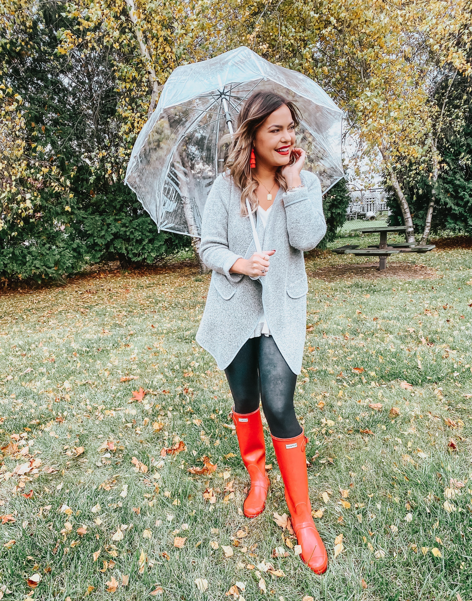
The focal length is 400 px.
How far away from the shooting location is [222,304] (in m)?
1.92

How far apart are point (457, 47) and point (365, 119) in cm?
619

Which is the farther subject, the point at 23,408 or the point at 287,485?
the point at 23,408

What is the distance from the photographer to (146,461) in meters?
2.77

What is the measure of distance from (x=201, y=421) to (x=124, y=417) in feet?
2.22

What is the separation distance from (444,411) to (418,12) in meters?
6.70

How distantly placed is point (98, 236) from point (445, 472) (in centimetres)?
1072

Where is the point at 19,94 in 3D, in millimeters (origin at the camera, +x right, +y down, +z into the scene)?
(-4540, -4308, 8438)

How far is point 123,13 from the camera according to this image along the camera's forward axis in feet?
28.2

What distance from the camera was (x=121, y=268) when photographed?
12.6 meters

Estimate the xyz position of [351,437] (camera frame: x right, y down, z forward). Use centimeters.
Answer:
(84, 99, 291)

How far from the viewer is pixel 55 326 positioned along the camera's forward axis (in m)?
6.74

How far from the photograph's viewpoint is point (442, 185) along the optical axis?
539 inches

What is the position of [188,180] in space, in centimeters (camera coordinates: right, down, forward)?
(-31, -78, 261)

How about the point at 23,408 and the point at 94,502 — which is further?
the point at 23,408

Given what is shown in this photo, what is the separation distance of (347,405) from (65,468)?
85.9 inches

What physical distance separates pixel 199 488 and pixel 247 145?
6.58ft

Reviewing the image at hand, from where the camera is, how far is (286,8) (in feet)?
23.5

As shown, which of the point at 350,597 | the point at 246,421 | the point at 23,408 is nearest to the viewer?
the point at 350,597

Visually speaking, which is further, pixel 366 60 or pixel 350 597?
pixel 366 60

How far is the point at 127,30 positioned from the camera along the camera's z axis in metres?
8.09

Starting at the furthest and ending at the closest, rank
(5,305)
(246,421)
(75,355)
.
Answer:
(5,305)
(75,355)
(246,421)

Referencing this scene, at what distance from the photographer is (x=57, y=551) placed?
6.68 ft
